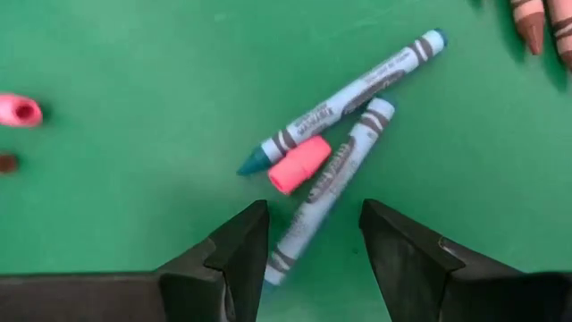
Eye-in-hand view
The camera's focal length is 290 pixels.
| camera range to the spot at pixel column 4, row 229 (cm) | 12 |
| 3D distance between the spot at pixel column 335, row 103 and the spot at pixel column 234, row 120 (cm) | 4 |
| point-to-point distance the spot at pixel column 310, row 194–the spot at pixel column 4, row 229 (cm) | 12 |
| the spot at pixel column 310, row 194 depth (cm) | 10 |
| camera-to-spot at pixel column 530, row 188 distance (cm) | 11 |
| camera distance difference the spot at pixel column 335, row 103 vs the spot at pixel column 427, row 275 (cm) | 4 |
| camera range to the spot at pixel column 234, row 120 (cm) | 12 |
